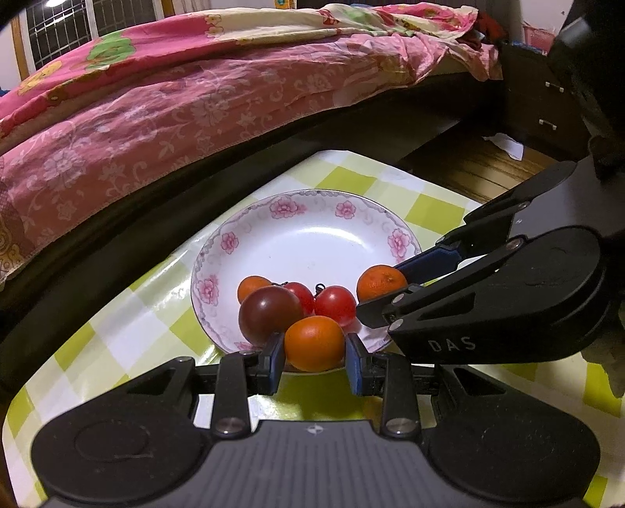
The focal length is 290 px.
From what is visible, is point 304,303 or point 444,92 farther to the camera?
point 444,92

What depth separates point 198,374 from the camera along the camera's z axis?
94 mm

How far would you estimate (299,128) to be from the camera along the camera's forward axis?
1.152 feet

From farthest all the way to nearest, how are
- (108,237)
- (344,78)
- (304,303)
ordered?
(344,78)
(108,237)
(304,303)

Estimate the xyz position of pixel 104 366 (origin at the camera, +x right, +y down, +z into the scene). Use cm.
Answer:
(-18.2, 8.3, 19.4)

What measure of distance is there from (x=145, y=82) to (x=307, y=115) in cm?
20.9

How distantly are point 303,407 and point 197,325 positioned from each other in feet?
0.36

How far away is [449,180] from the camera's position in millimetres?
828

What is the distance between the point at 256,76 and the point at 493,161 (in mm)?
1010

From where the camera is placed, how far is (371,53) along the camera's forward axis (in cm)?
37.5

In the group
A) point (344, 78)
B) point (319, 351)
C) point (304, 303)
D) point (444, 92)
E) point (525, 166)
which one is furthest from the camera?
point (525, 166)

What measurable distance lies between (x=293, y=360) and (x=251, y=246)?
0.493 feet

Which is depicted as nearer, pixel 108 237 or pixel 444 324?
pixel 444 324

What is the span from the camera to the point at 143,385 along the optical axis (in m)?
0.07

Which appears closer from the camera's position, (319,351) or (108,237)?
(319,351)

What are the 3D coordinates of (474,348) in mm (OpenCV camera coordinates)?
(50, 24, 79)

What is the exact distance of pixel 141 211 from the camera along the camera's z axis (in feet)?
0.83

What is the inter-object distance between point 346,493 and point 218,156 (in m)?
0.32

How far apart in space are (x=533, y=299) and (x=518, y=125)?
1.47m

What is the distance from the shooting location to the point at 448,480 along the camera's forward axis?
0.04 m

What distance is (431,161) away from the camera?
90.9cm

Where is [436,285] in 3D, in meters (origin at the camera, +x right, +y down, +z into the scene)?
(0.050, 0.006, 0.112)

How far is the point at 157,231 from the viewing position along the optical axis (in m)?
0.27
